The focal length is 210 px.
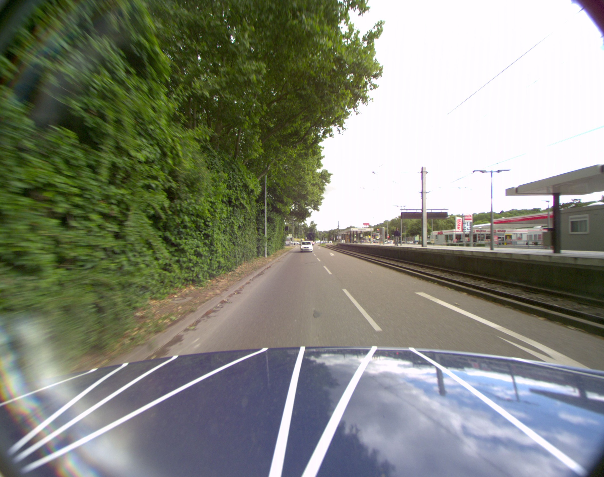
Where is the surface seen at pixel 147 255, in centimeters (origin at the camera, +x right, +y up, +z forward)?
(-234, -23, 319)

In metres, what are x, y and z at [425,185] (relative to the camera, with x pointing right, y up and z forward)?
(9.99, 4.53, 17.34)

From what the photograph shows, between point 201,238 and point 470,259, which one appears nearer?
point 201,238

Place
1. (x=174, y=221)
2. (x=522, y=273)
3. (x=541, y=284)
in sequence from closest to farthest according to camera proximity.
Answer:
(x=174, y=221) → (x=541, y=284) → (x=522, y=273)

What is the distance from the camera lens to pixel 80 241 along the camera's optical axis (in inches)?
95.8

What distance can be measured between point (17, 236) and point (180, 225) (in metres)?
3.23

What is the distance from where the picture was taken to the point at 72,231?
2.40 m

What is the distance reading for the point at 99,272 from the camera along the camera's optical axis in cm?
278

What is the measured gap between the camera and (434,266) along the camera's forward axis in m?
13.4

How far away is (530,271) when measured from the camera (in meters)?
7.69

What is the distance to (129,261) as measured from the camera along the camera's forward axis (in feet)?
10.7

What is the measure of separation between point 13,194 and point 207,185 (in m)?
3.78

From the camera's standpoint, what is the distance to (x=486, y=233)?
58.8m

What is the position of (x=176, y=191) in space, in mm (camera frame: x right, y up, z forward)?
(-2637, 1023, 4436)

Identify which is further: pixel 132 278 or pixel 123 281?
pixel 132 278

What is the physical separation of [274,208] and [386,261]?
1048cm

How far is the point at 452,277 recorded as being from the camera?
975 cm

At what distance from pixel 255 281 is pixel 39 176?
287 inches

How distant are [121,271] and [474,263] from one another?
13.1 meters

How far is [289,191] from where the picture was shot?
776 inches

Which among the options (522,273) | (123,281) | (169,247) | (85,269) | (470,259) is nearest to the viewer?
(85,269)

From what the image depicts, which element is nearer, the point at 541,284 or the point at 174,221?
the point at 174,221

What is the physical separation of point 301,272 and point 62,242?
936cm
